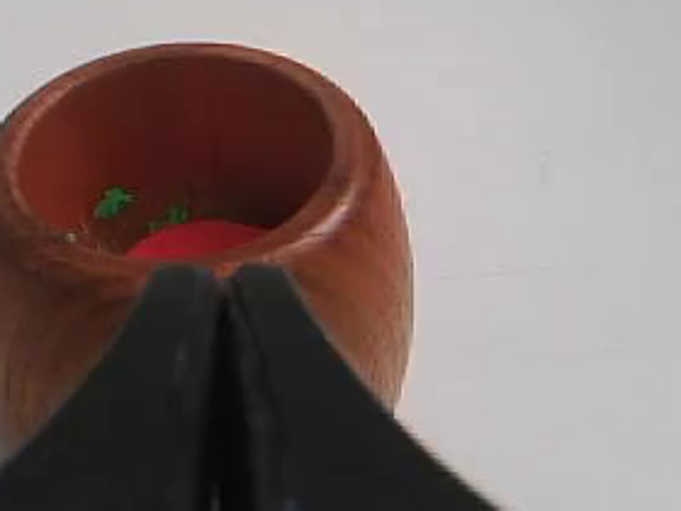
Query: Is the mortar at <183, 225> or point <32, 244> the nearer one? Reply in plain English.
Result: Comparing how far the mortar at <183, 225> and point <32, 244> are from the camera, the nearer is point <32, 244>.
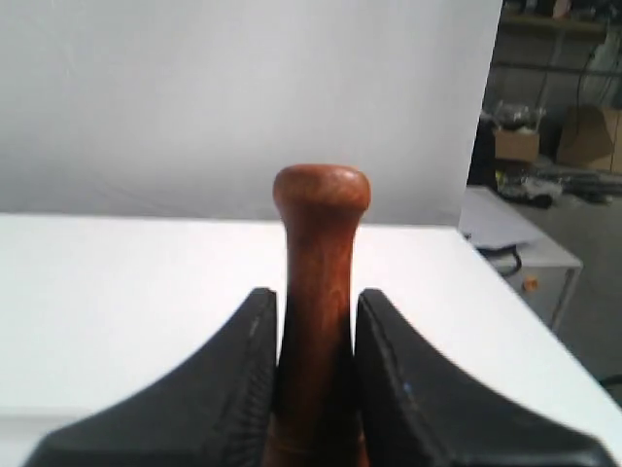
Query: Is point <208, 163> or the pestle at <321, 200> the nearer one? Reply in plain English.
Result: Comparing how far point <208, 163> and the pestle at <321, 200> are from the camera, the nearer is the pestle at <321, 200>.
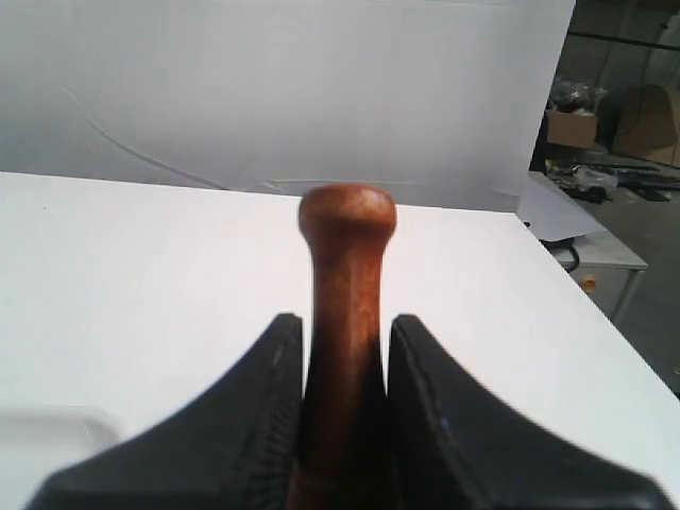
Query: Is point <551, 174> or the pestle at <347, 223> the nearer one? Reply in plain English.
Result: Comparing how far point <551, 174> and the pestle at <347, 223> are from the camera, the nearer is the pestle at <347, 223>.
